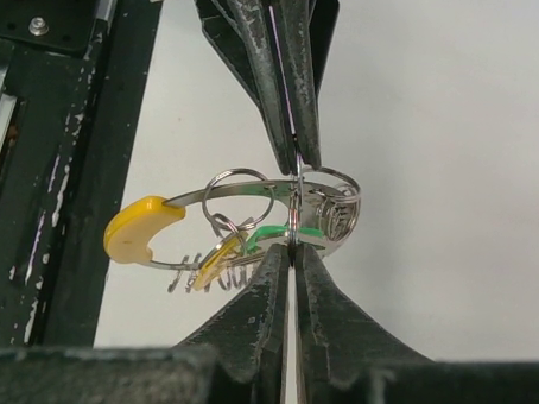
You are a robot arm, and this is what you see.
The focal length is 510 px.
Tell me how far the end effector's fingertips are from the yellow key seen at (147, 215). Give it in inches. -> 2.4 inches.
